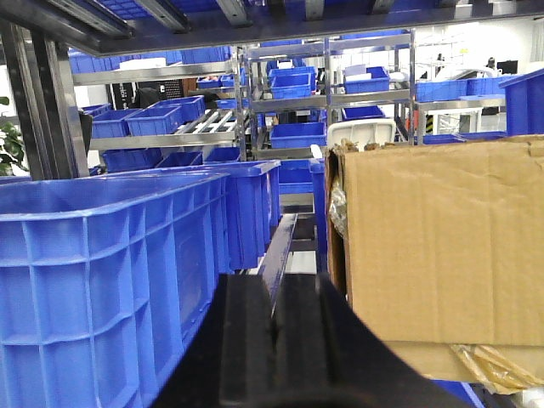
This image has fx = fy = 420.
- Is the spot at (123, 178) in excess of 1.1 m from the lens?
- no
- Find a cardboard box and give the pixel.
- (442, 239)
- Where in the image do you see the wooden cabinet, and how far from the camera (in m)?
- This photo doesn't show any wooden cabinet.
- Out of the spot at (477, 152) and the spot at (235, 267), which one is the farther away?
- the spot at (235, 267)
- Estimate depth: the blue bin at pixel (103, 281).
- 0.277 m
